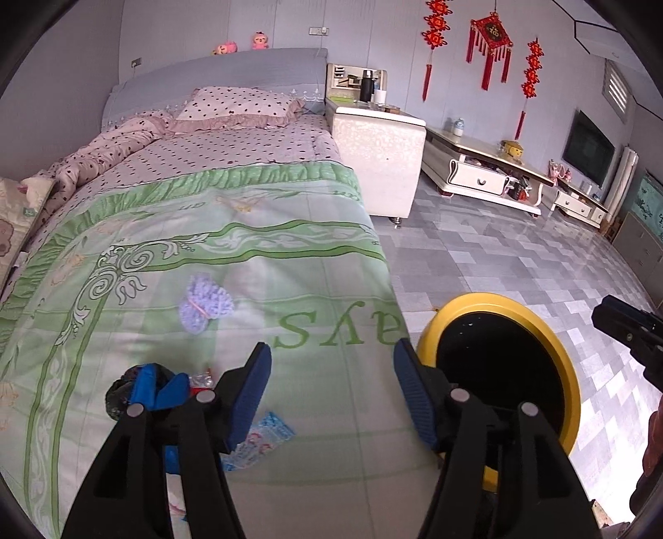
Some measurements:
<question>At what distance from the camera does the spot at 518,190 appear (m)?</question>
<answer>1.821</answer>
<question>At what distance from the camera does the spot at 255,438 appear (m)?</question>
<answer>0.198</answer>
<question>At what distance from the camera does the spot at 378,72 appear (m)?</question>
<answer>1.452</answer>
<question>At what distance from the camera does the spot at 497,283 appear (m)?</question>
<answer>1.123</answer>
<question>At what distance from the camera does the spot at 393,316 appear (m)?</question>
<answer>0.321</answer>
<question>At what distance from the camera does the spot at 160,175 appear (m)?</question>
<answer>0.692</answer>
